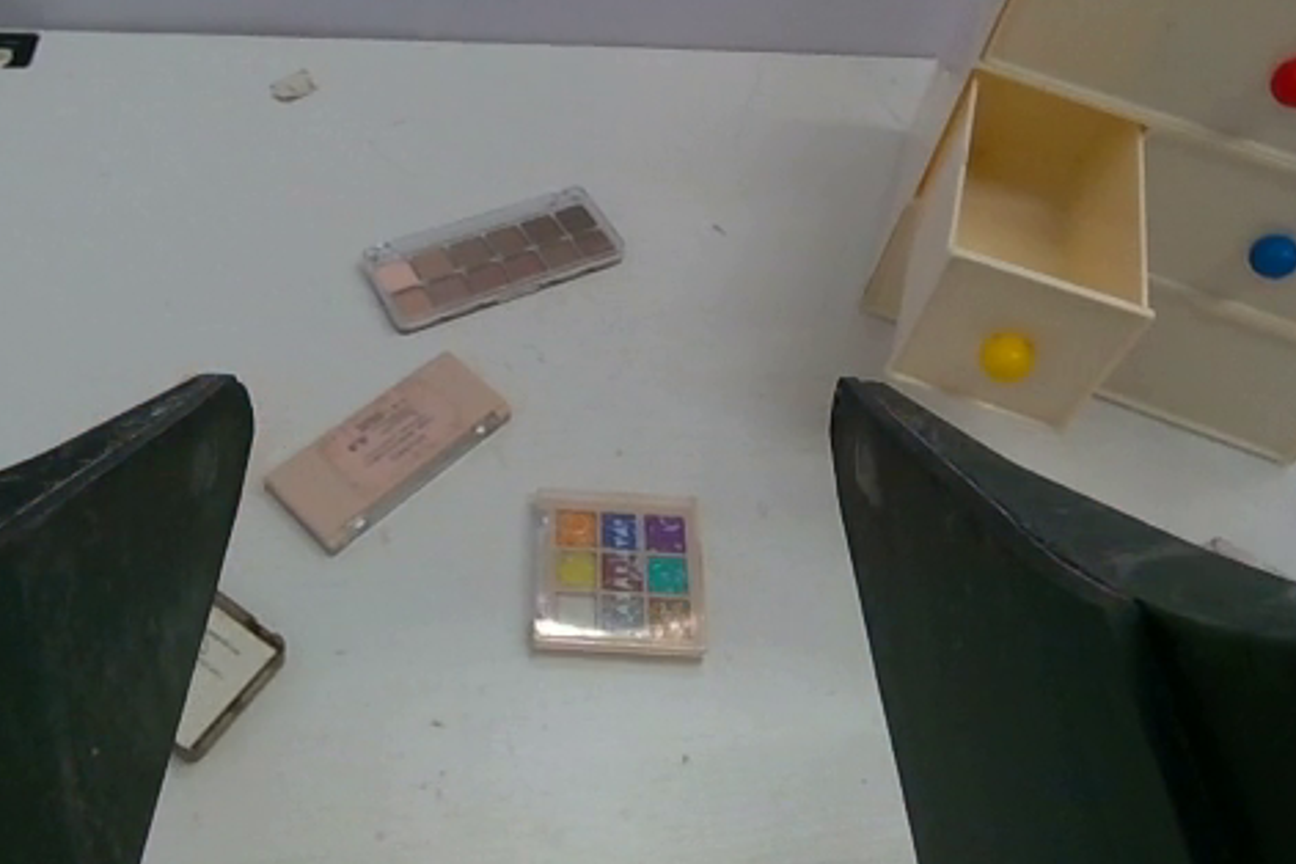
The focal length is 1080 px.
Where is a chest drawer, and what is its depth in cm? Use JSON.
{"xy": [1294, 246], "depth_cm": 46.0}
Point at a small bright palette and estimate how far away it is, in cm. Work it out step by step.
Position in the image: (614, 559)
Edges: (535, 575), (703, 575)
Apparent span = 703 - 535 = 168 px
Physical span ≈ 7.1 cm
Depth = focal length × physical span / apparent span = 1080 × 7.1 / 168 = 45.6 cm
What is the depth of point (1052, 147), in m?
0.488
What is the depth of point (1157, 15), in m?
0.420
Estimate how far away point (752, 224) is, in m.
0.612
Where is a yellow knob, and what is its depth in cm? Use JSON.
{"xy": [1008, 356], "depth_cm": 40.3}
